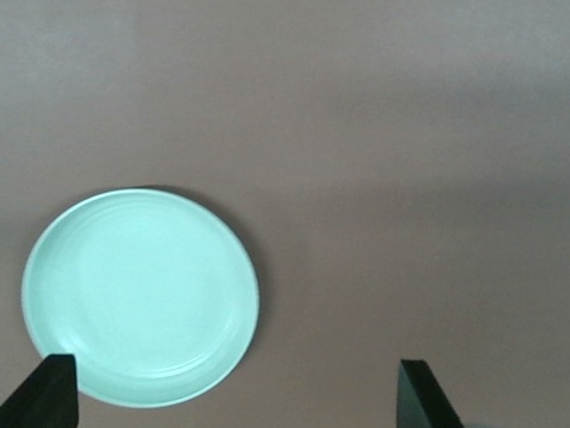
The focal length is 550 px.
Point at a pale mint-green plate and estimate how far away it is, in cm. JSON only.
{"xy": [138, 283], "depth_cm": 48.4}
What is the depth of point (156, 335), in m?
0.493
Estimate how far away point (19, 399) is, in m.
0.123
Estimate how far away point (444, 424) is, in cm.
11.6
